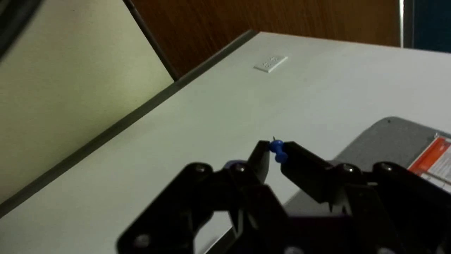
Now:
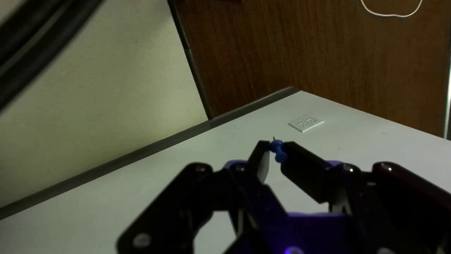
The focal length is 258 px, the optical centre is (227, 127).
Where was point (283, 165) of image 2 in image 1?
on the gripper
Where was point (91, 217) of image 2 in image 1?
[80, 201]
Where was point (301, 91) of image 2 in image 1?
[260, 32]
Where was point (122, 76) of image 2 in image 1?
[69, 53]
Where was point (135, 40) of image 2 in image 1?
[72, 10]
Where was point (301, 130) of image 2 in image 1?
[267, 70]
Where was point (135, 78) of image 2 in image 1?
[84, 52]
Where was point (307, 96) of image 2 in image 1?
[267, 36]
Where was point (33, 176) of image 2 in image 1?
[7, 178]
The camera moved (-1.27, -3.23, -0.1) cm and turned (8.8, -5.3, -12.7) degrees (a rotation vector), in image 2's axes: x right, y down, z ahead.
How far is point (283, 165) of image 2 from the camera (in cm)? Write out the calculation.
Same point in image 1: it moves with the camera, so can't triangulate
Depth by eye ≈ 16.2 cm
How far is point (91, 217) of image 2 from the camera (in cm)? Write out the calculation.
Same point in image 1: (80, 201)
Lens distortion: small
Without the rotation = (80, 201) rotated by (-8.8, 5.3, 12.7) degrees = (87, 209)
Shift in y = 209 − 217 = -8 px, too small to triangulate
Depth by eye ≈ 99.8 cm
